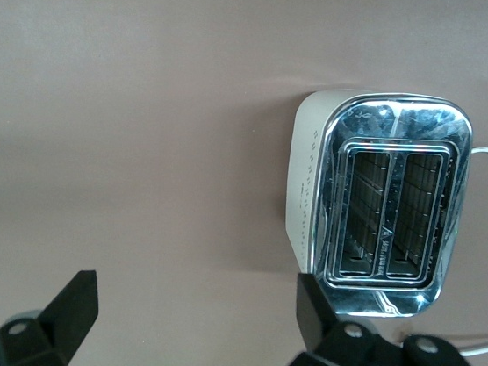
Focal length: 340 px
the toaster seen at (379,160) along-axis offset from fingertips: 19.9 centimeters
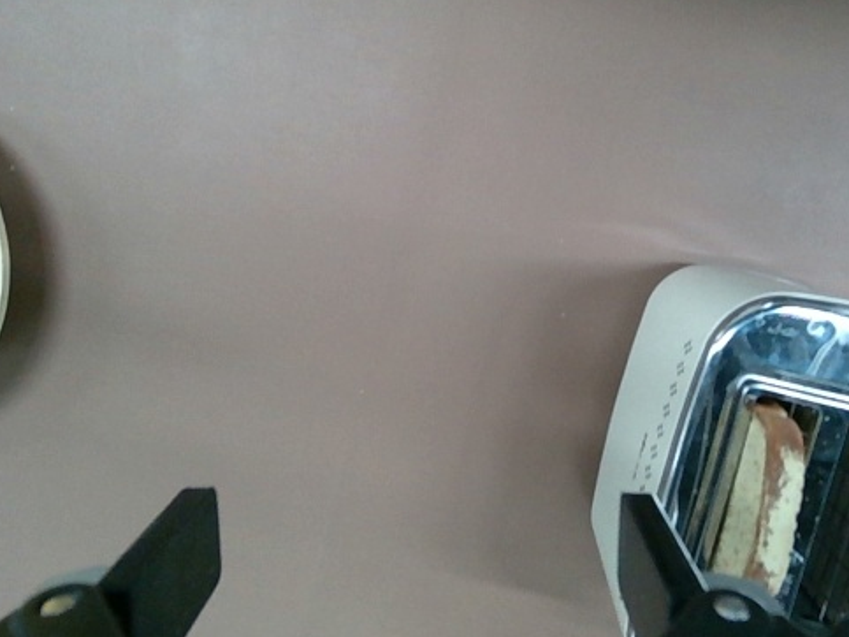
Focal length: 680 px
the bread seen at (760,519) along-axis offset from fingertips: 17.4 centimeters
